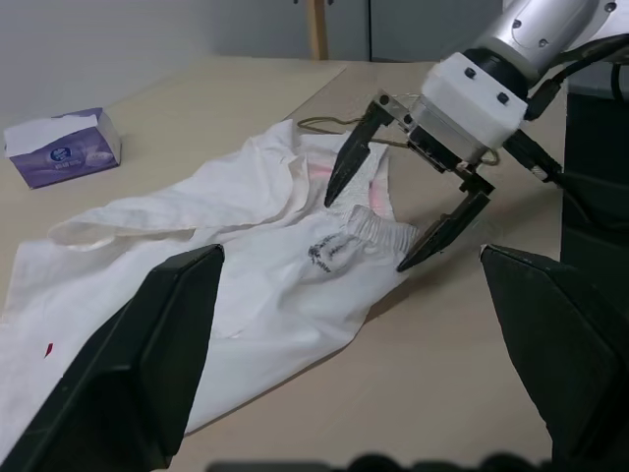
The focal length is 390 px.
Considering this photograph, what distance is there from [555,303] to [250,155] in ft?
1.270

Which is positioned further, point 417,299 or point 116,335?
point 417,299

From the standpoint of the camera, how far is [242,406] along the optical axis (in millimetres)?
229

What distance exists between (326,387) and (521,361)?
164 mm

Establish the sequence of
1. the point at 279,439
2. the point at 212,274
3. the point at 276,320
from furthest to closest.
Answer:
1. the point at 276,320
2. the point at 279,439
3. the point at 212,274

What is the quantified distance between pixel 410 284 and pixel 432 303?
0.079 feet

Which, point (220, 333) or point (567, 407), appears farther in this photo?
point (220, 333)

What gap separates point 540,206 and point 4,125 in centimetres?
72.1

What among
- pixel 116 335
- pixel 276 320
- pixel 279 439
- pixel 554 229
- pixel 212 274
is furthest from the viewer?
pixel 554 229

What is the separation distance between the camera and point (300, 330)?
25.7 cm

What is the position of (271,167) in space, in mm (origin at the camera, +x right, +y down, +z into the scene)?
(-45, -75, 413)

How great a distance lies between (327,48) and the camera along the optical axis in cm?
81.2

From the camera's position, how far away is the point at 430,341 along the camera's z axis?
0.250 meters

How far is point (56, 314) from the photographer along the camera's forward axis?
11.49 inches

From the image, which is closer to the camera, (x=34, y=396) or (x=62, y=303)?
(x=34, y=396)

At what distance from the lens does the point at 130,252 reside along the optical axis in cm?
31.9

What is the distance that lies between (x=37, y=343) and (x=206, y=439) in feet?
0.527

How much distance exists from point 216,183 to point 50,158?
9.56 inches

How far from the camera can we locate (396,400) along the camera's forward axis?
221 millimetres

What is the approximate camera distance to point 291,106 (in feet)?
1.987

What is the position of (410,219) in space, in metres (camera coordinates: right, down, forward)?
(0.089, -0.016, 0.352)

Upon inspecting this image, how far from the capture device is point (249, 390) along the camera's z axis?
0.224 meters

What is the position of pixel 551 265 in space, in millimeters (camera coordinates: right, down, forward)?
(48, 6, 77)
